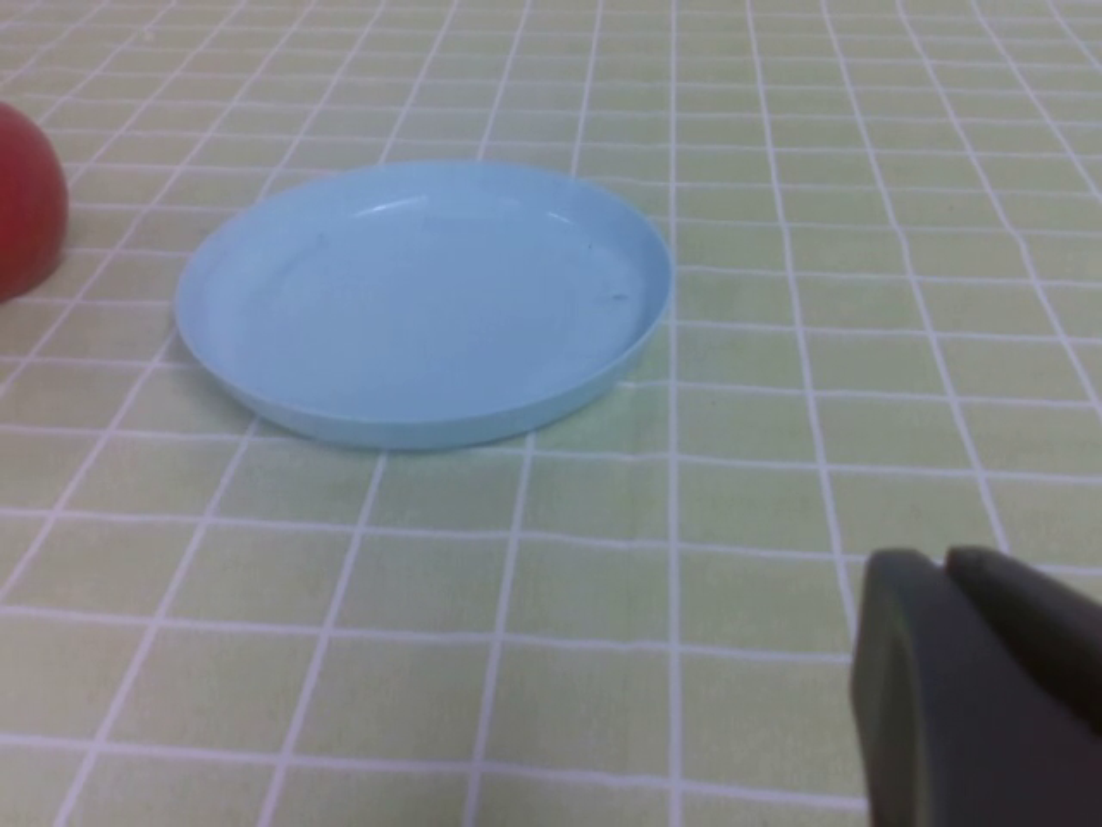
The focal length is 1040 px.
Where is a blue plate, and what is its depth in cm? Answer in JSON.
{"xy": [420, 302], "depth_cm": 43.0}
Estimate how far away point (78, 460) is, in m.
0.359
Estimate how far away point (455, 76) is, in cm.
62.6
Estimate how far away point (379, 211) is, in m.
0.483
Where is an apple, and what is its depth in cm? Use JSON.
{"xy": [28, 197], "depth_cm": 42.5}
